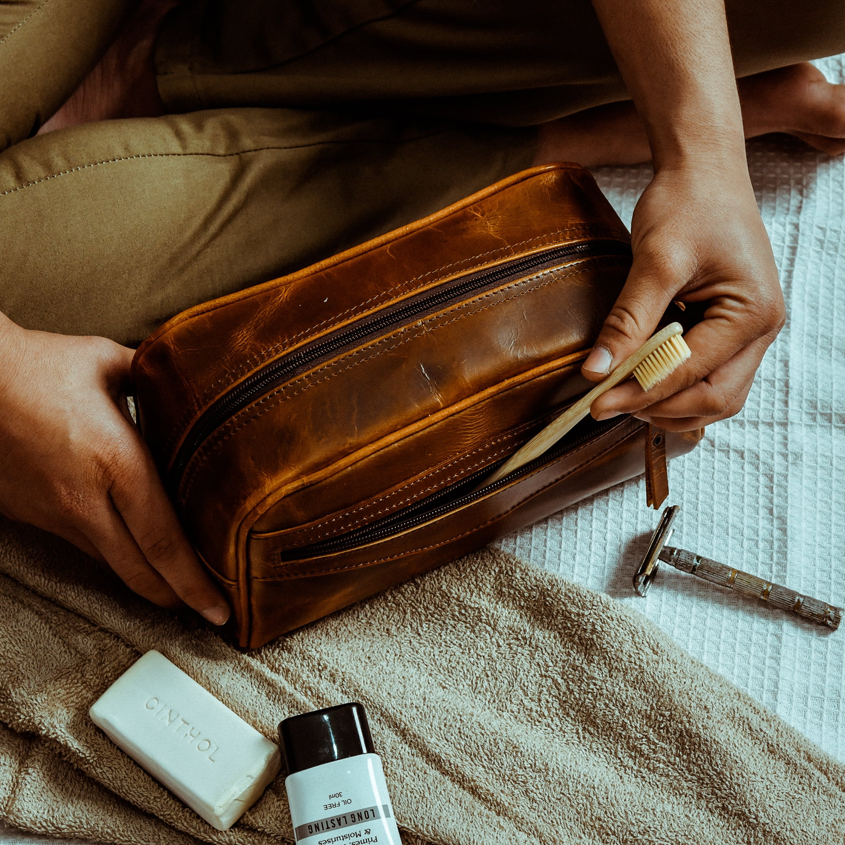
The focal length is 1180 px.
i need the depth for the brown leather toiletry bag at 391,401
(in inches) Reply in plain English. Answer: From the viewpoint of this photo, the brown leather toiletry bag at 391,401 is 19in away.
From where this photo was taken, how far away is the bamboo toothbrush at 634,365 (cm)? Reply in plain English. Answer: Looking through the camera, the bamboo toothbrush at 634,365 is about 48cm away.
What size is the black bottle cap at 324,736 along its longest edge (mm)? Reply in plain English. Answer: The estimated length of the black bottle cap at 324,736 is 38mm.
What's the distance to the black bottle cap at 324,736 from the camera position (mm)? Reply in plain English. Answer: The distance from the camera to the black bottle cap at 324,736 is 497mm.
